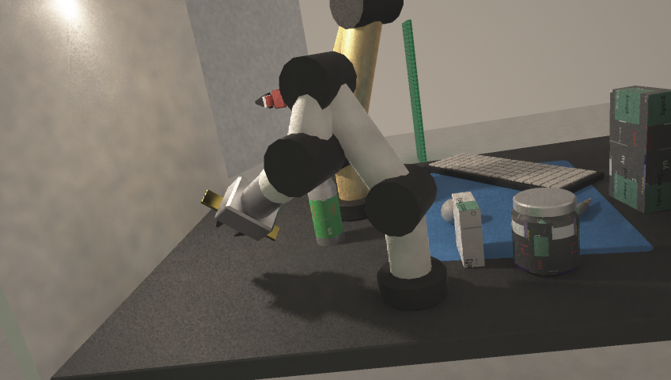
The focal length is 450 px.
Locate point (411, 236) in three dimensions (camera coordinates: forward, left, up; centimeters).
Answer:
(52.8, -8.9, -5.4)

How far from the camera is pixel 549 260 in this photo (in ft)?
1.80

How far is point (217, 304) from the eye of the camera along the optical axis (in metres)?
0.64

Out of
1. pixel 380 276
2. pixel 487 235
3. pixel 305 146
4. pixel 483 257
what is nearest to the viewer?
pixel 305 146

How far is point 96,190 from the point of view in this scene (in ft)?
2.18

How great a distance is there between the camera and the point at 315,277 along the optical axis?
2.179ft

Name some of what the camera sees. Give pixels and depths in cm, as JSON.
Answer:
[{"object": "box", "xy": [468, 229], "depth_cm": 59.9}, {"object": "jar", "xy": [546, 231], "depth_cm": 53.9}, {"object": "bottle", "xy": [326, 214], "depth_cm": 74.6}, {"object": "keyboard", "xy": [513, 172], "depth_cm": 91.5}]

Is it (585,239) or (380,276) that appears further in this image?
(585,239)

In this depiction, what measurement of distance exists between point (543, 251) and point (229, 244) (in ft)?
1.78

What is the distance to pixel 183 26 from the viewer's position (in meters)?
1.07

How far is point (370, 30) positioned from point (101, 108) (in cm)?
43.8

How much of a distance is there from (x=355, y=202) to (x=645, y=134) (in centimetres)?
46.6

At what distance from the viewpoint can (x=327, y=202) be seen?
74.2 centimetres

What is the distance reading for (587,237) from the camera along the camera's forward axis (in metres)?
0.64

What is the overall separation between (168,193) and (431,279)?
57.2 cm

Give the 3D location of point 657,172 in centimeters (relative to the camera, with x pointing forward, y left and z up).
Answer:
(66.5, -47.3, 2.5)

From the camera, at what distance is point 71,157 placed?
622 mm

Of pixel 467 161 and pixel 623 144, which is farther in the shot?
pixel 467 161
